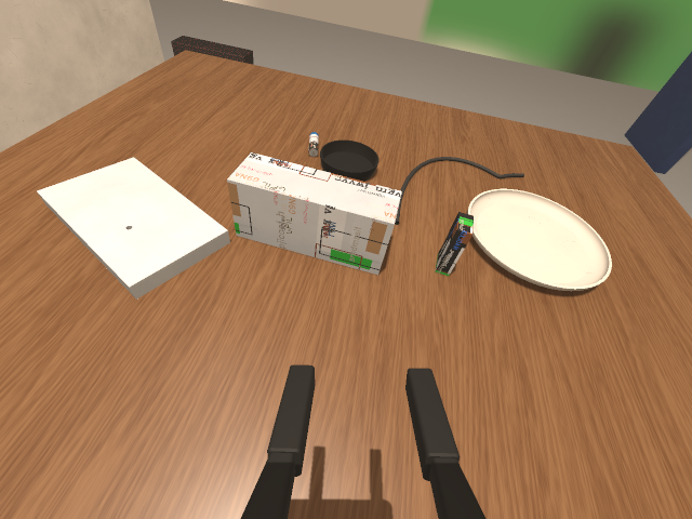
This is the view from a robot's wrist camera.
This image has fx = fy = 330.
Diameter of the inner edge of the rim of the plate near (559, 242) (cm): 17.1 cm
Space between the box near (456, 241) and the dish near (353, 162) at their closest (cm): 15.1 cm
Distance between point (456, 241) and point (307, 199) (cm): 15.4 cm
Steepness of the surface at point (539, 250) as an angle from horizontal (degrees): 0 degrees
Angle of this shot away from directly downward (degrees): 42 degrees
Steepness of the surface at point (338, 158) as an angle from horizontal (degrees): 0 degrees
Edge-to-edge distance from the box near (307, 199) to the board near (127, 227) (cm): 1.1 cm
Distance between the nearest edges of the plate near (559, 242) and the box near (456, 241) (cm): 3.5 cm
